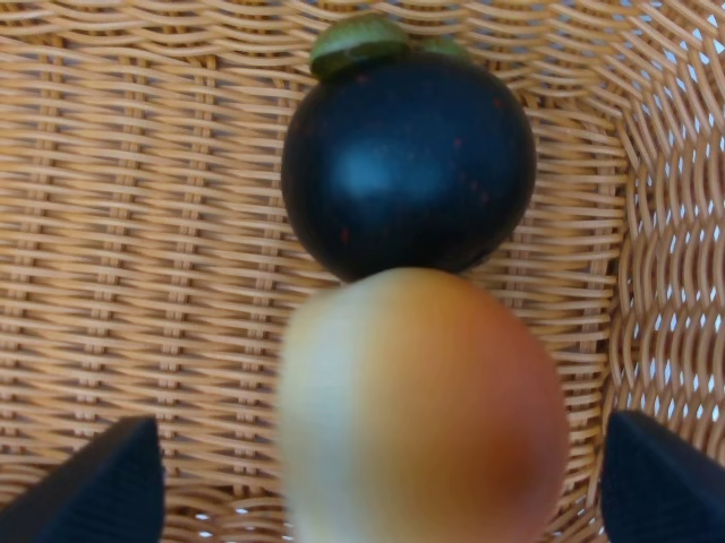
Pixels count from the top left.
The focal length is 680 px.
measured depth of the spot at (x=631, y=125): 21.4 centimeters
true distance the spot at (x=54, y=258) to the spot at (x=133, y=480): 12.4 centimeters
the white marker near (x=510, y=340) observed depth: not found
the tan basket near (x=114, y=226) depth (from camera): 21.0 centimeters
